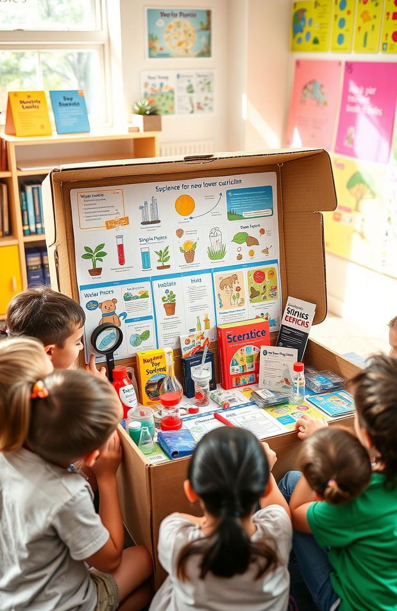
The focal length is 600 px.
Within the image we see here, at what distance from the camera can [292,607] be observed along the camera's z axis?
5.22 feet

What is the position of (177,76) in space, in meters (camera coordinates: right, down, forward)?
(-0.13, -1.48, 3.90)

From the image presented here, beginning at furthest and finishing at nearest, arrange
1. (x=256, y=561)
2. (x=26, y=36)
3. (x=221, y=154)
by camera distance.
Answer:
(x=26, y=36) → (x=221, y=154) → (x=256, y=561)

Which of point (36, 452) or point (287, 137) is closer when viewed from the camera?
point (36, 452)

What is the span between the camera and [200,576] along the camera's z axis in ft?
3.49

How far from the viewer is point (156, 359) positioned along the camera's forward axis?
71.1 inches

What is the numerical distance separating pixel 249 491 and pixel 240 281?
999 millimetres

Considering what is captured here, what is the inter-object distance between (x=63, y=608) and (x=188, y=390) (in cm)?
76

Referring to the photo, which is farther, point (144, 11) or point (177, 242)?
point (144, 11)

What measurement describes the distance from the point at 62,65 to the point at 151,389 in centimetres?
271

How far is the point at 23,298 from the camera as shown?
5.47 feet

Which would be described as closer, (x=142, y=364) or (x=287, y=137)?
(x=142, y=364)

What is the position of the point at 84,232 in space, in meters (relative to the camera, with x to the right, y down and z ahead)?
(-0.33, -0.21, 1.73)

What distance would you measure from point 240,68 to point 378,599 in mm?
3452

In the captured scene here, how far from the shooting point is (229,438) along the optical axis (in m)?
1.10

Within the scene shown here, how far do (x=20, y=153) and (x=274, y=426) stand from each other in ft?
8.81

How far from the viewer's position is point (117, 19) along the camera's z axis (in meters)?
3.61

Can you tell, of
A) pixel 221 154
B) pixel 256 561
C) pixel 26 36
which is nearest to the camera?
pixel 256 561

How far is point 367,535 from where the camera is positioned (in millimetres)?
1191

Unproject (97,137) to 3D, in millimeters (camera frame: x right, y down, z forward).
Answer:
(-583, -975, 3489)

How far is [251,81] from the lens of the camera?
153 inches

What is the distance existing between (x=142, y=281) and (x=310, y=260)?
563 mm

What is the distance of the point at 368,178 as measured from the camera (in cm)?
337
